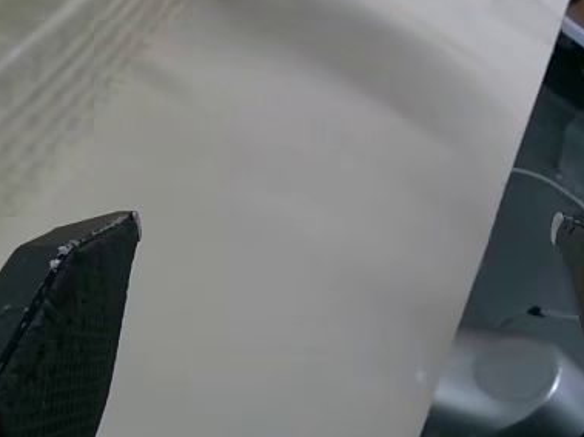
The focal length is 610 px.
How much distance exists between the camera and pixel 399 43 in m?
0.386

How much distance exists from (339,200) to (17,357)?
0.245 m

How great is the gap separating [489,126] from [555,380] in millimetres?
181

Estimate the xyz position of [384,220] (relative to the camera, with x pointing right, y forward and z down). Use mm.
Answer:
(46, 304, 1)

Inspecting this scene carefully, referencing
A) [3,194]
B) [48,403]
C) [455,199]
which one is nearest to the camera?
[48,403]

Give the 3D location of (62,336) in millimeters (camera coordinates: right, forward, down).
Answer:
(-27, 71, 14)

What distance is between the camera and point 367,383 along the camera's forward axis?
0.840 ft

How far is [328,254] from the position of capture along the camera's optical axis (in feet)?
0.922

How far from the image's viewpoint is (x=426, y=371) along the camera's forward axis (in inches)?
10.58

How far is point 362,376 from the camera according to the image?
257 mm

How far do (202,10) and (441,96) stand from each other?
0.154 m

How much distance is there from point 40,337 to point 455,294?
256 millimetres

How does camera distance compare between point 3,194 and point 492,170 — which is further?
point 492,170

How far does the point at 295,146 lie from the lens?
12.12 inches

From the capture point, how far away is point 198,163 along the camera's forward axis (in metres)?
0.281

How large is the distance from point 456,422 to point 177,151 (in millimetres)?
287

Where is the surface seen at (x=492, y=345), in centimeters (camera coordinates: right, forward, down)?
(14.8, 45.2, 9.3)

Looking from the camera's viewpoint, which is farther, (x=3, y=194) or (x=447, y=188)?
(x=447, y=188)

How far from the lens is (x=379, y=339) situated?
0.881 ft

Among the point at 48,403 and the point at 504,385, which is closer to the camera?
the point at 48,403

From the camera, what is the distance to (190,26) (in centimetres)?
32.6

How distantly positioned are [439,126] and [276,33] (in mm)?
111

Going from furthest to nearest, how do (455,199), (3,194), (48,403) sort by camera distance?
(455,199) > (3,194) > (48,403)
